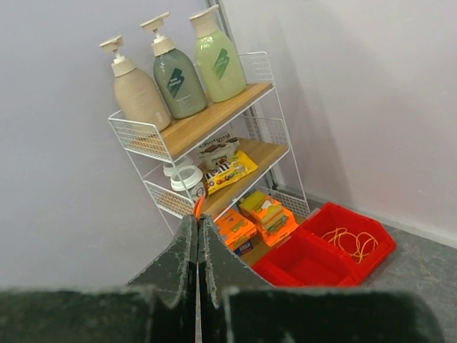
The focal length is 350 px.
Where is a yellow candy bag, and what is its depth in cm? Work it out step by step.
Pixel: (240, 166)
Opposite edges: (207, 184), (250, 158)
Span in pixels = sqrt((250 - 207)**2 + (184 - 158)**2) = 50 px
Physical span ~ 11.8 cm
Depth = focal length * physical span / span in pixels = 350 * 11.8 / 50 = 82.6 cm
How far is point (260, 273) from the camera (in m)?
0.09
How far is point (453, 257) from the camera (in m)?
0.72
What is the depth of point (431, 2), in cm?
54.7
